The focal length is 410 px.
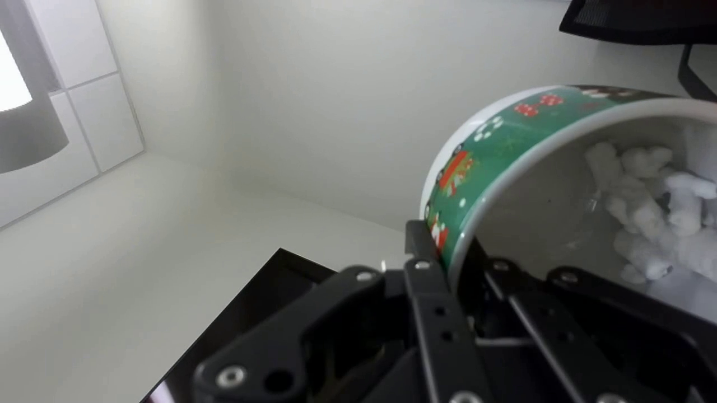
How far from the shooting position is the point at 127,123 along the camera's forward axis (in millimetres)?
2080

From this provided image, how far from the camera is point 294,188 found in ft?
6.958

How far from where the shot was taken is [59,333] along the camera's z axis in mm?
1466

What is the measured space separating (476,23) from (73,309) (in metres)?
1.757

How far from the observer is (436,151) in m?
1.631

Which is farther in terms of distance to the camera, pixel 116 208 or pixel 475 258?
pixel 116 208

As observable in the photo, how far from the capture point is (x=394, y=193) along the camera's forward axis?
1.838 meters

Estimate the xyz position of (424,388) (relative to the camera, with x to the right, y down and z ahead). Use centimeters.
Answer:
(1.2, 3.6, 7.9)

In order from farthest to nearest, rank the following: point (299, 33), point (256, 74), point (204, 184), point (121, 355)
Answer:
point (204, 184) > point (256, 74) > point (299, 33) > point (121, 355)

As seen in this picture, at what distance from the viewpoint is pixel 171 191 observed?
6.911ft

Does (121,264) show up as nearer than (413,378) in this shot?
No

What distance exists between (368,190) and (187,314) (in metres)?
0.908

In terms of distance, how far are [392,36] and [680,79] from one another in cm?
86.0

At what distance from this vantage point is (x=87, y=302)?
1.566 meters

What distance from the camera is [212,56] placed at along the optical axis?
1891 millimetres

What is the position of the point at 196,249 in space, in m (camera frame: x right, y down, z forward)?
(-0.736, 0.212, 1.830)

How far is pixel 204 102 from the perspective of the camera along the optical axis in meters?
2.068

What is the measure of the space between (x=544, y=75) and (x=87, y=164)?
6.529ft

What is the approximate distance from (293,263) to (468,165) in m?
1.715

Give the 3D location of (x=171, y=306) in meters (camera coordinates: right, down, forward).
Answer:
(-0.738, 0.407, 1.598)

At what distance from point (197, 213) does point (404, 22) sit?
4.243ft

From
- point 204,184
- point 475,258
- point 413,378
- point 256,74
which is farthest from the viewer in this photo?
point 204,184
